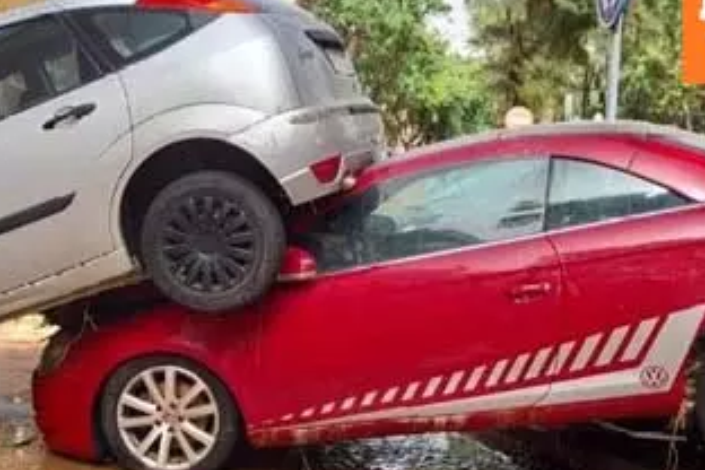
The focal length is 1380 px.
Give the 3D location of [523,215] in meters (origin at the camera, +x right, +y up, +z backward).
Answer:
(0.71, 0.08, -5.85)

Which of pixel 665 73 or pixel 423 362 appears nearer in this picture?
pixel 423 362

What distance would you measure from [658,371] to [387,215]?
4.26 feet

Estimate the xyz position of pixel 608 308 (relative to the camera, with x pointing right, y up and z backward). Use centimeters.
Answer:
(102, -30, -565)

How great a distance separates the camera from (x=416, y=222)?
5.98 meters

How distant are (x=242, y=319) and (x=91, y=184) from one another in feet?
2.89

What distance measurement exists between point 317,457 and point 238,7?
2277 millimetres

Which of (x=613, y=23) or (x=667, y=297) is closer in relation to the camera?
(x=667, y=297)

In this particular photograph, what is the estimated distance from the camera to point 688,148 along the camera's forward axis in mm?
5934

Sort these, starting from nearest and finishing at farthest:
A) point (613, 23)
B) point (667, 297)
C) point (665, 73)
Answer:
1. point (667, 297)
2. point (613, 23)
3. point (665, 73)

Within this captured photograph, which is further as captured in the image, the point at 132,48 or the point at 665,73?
the point at 665,73

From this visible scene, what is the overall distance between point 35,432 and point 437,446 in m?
2.15

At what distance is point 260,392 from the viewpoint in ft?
19.6

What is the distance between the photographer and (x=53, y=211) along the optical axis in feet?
19.2

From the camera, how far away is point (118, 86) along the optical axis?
19.1ft

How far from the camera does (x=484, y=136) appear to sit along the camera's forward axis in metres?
6.16

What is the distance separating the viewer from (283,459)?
6687 mm

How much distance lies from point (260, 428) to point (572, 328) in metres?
1.40

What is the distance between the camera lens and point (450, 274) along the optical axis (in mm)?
5785

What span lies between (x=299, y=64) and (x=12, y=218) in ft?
4.60

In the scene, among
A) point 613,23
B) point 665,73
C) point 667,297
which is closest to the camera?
point 667,297

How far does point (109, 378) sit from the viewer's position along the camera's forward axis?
6.24 meters

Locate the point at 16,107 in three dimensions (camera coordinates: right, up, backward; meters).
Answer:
(-1.46, 0.56, -5.95)
